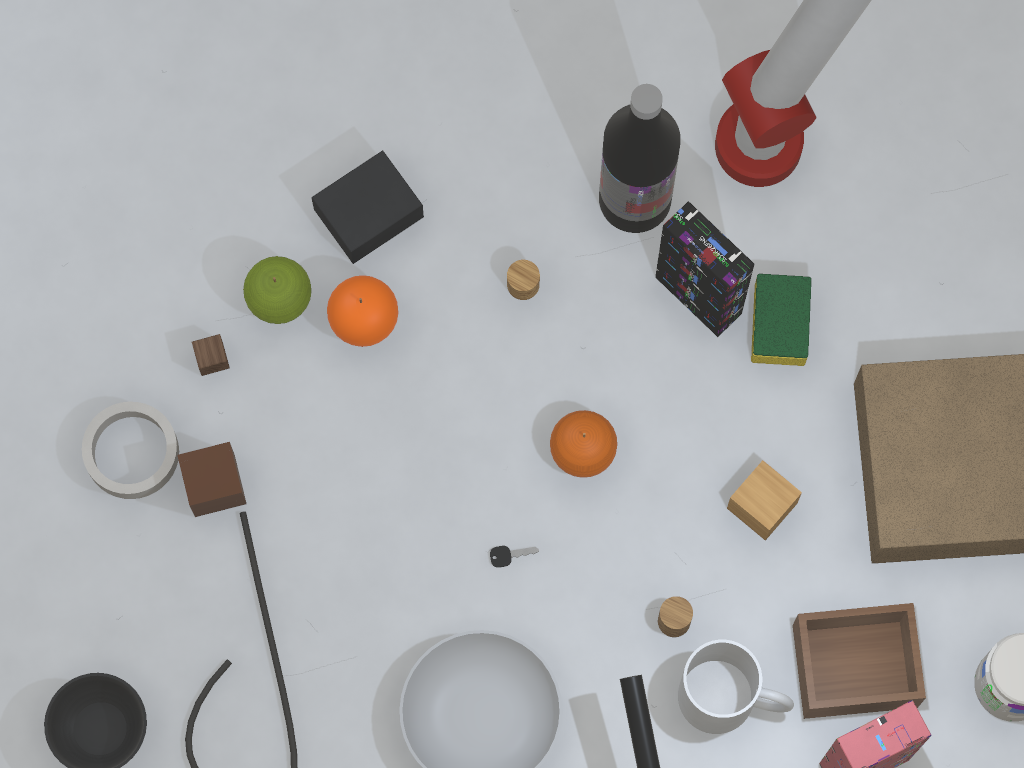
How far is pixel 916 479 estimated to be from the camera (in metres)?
3.025

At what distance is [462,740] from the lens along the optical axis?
3033 millimetres

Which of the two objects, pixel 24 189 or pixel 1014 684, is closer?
pixel 1014 684

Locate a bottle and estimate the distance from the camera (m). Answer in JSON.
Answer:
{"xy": [639, 163], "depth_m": 2.978}

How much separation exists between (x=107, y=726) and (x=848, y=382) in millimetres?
828

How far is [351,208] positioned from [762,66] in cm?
45.4

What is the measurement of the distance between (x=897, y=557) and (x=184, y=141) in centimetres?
85.8

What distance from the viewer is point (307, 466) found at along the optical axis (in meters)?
3.109

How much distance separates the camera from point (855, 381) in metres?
3.113

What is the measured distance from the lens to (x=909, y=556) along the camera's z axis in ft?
10.032

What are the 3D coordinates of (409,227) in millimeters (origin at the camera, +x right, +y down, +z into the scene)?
(-107, -163, 3174)

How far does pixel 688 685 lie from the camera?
119.95 inches

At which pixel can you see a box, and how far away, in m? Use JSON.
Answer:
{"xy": [880, 741], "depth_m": 2.858}

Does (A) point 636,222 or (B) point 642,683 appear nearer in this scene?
(B) point 642,683

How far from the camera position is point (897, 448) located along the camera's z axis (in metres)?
3.033

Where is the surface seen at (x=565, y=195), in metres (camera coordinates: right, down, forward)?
(0.056, -0.197, 3.182)

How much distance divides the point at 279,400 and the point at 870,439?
1.979 ft

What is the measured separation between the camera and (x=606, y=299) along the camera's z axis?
3.154m
